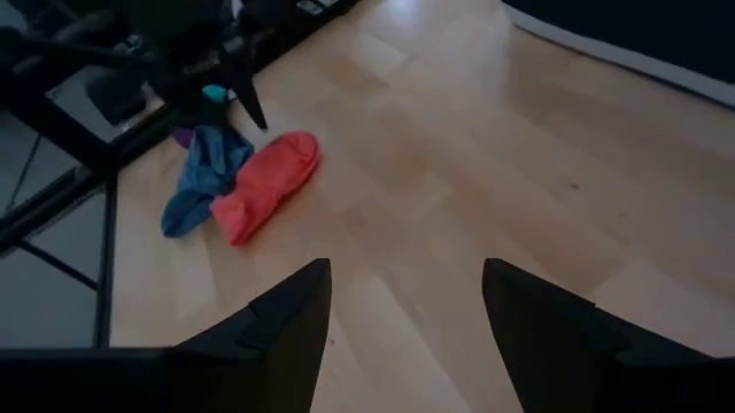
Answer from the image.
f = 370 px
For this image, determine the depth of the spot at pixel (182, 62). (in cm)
32.5 cm
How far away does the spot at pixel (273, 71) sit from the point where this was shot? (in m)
0.578 m
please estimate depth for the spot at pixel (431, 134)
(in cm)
34.8 cm
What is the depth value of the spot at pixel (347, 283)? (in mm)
286 mm
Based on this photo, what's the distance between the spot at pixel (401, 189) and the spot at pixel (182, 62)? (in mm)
223 mm
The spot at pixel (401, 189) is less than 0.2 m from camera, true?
no
